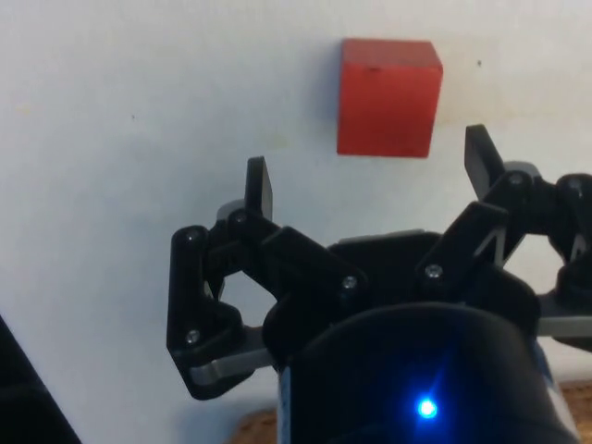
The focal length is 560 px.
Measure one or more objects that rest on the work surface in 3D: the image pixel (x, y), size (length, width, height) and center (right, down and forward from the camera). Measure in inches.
red cube: [389, 89], [1.9, 1.9, 2.0], [1.9, -2.7, 12.0] in

